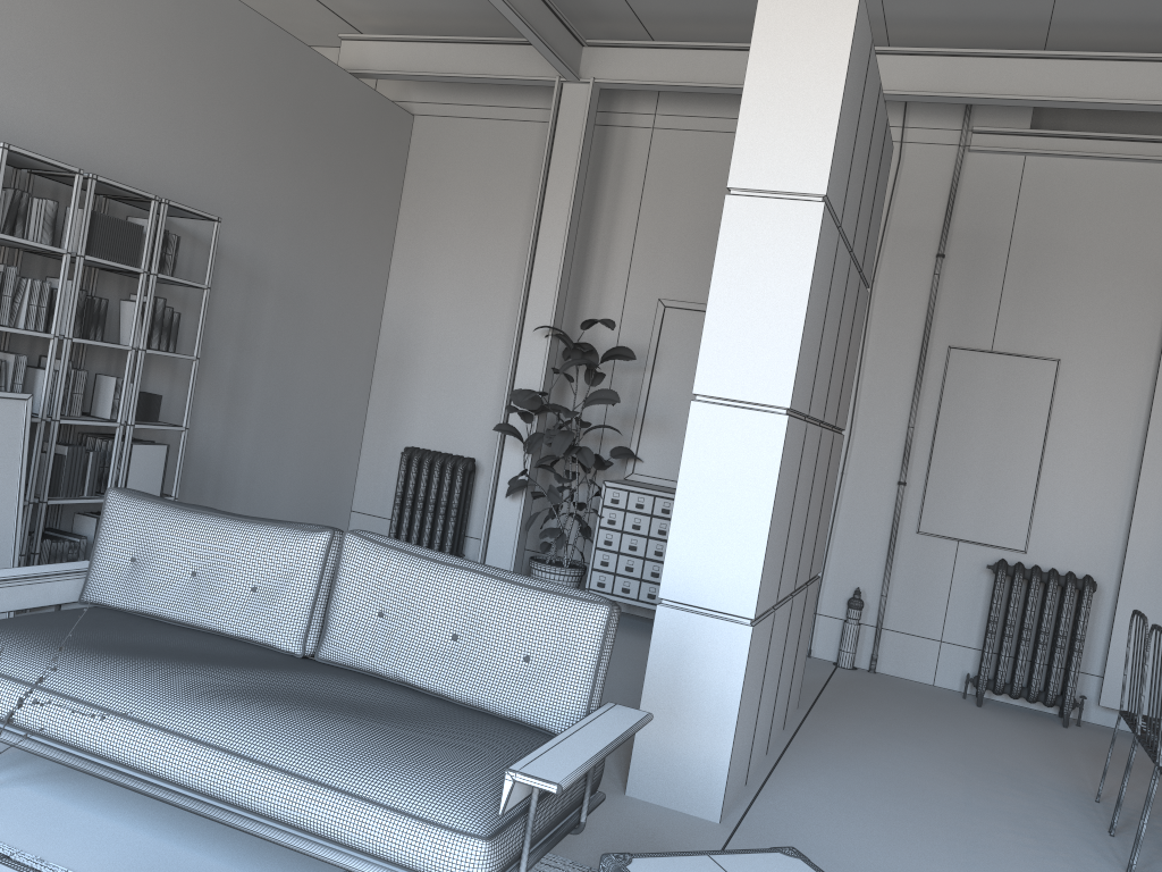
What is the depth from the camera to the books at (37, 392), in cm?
527.4
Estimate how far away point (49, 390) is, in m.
5.297
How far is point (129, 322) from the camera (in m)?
5.651
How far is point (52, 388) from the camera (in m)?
5.374
